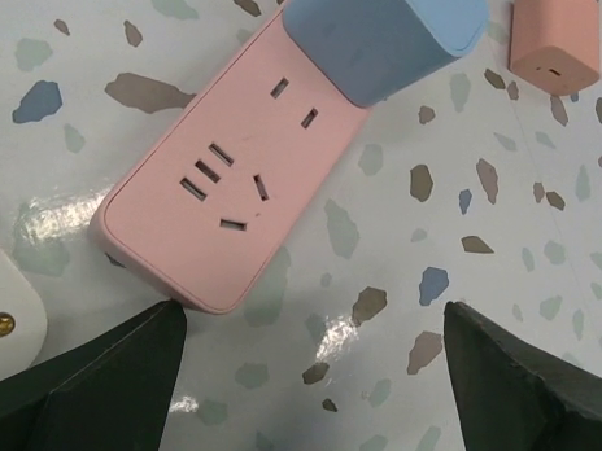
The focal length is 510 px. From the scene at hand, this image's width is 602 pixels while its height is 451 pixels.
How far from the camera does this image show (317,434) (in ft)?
0.551

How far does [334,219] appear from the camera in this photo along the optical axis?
0.185 meters

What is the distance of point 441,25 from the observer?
12.6 cm

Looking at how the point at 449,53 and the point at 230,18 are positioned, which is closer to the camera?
the point at 449,53

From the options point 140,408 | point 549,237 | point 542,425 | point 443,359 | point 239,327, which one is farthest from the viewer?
point 549,237

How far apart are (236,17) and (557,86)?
0.166m

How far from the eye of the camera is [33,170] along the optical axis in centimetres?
14.7

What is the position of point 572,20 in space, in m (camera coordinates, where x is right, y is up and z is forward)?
(0.128, 0.097, 0.227)

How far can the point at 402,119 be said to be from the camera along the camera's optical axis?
0.681ft

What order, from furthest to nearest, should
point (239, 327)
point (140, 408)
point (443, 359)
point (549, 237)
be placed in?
point (549, 237) > point (443, 359) > point (239, 327) > point (140, 408)

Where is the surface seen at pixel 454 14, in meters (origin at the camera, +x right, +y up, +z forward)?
(0.040, 0.055, 0.129)

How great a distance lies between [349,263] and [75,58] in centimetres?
11.0

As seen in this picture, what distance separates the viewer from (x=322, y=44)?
0.483ft

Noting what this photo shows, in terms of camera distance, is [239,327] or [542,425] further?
[239,327]

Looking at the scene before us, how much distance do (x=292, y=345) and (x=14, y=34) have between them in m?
0.125

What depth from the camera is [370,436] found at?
17.6 cm

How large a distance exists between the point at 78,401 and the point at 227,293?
0.052 m

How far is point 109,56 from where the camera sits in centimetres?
16.1

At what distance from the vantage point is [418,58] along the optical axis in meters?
0.133

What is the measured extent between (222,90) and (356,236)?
0.075 metres

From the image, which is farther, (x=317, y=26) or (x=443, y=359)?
(x=443, y=359)

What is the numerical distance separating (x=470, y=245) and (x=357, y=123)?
0.084 meters

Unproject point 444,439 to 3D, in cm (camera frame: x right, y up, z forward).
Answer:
(5.5, -8.3, 18.9)
